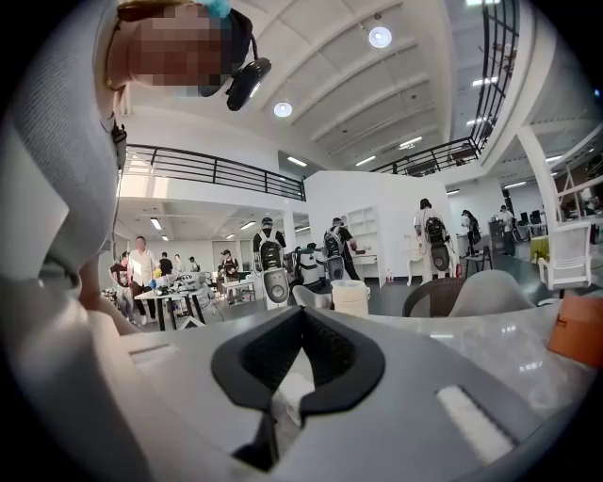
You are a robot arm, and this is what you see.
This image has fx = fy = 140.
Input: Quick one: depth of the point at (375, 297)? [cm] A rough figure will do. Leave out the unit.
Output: 232
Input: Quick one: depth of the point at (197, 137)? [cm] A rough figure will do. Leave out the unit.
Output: 270
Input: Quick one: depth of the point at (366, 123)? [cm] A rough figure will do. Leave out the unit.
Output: 484
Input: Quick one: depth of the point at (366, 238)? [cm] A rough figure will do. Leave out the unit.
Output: 333
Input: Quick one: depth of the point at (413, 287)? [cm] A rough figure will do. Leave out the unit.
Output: 227
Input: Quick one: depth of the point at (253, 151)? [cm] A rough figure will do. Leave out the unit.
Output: 394
